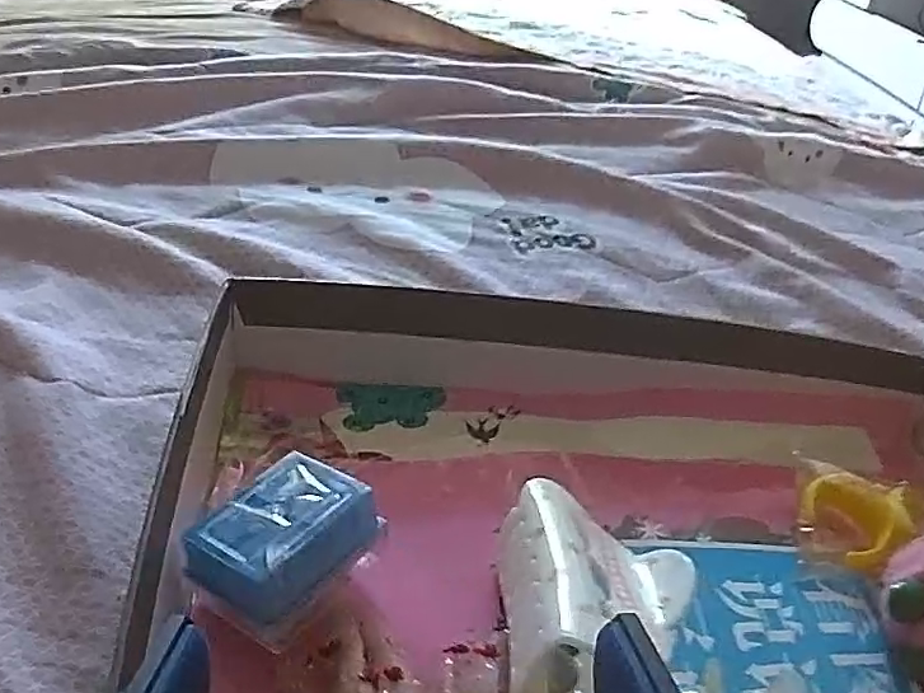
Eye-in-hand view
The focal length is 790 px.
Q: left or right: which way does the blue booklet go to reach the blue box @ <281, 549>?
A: left
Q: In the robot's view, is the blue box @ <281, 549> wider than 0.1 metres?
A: no
